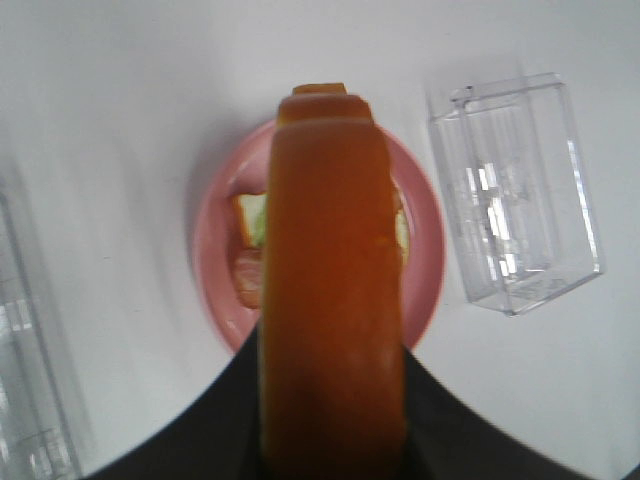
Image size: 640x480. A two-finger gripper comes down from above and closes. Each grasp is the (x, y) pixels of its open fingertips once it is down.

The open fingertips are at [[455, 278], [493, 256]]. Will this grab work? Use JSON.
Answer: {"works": true}

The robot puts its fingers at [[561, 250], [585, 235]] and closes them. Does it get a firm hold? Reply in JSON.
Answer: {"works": true}

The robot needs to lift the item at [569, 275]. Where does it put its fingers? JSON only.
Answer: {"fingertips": [[512, 320], [518, 277]]}

